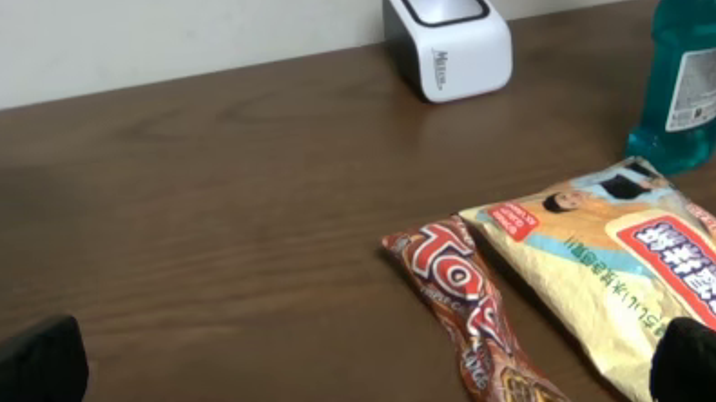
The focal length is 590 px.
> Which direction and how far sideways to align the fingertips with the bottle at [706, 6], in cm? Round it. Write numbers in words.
right twenty centimetres
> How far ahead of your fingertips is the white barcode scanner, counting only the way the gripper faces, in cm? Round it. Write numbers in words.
forty-two centimetres
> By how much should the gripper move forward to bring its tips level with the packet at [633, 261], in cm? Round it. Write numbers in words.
sixteen centimetres
